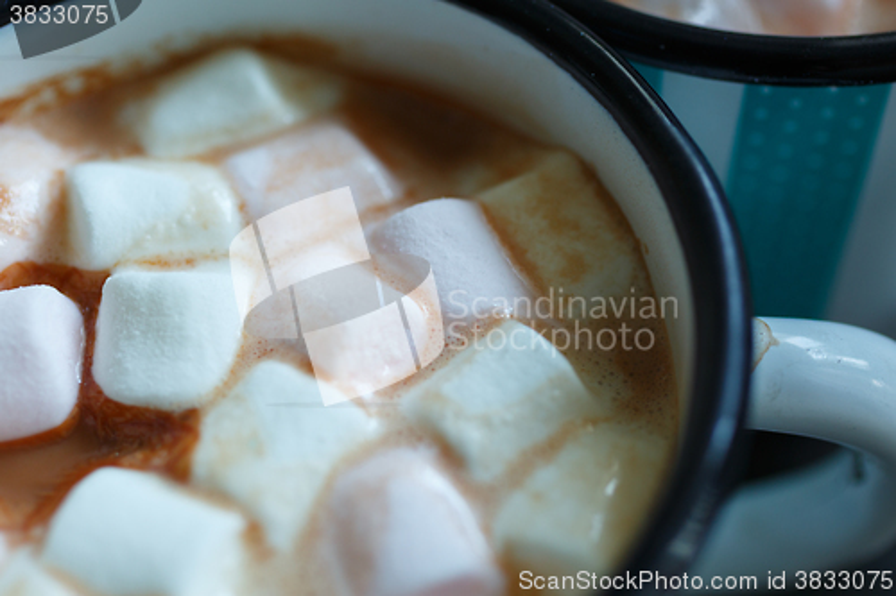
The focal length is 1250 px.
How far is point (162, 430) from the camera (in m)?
0.101
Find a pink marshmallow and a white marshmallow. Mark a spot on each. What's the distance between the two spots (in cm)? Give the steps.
Pink marshmallow: pixel (456, 258), depth ≈ 10.7 cm
White marshmallow: pixel (228, 102), depth ≈ 11.7 cm
Offset across the image ≈ 2.6 cm
Depth offset = 11.7 - 10.7 = 1.0 cm
Distance = sqrt(offset across the image^2 + depth offset^2) = sqrt(2.6^2 + 1.0^2) = 2.8 cm
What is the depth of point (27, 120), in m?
0.116
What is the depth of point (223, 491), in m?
0.096
